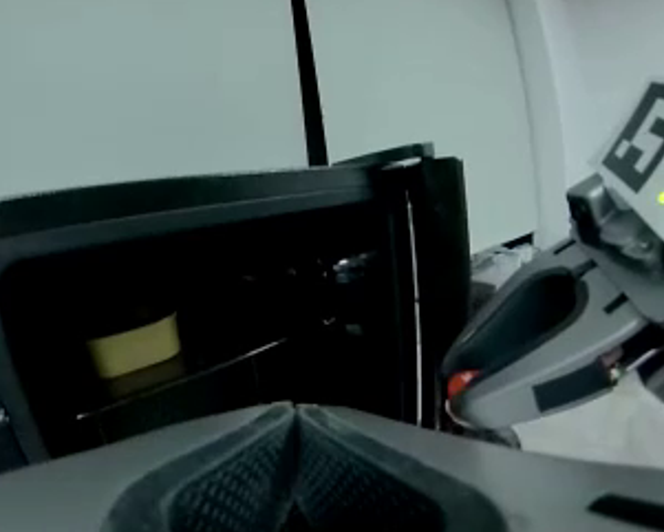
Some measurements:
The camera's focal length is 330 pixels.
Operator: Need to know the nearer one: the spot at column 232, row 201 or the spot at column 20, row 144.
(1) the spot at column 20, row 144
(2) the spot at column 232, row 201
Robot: (2)
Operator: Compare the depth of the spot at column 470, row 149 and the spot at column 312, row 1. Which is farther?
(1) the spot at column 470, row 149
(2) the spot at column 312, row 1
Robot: (1)
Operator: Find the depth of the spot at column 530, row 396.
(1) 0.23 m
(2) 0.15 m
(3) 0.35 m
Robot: (2)
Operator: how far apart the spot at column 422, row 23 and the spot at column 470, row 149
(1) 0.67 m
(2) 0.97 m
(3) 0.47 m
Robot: (1)
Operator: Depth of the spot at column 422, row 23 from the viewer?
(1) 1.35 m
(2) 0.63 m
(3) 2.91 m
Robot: (1)
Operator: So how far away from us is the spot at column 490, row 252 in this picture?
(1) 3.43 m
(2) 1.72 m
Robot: (2)
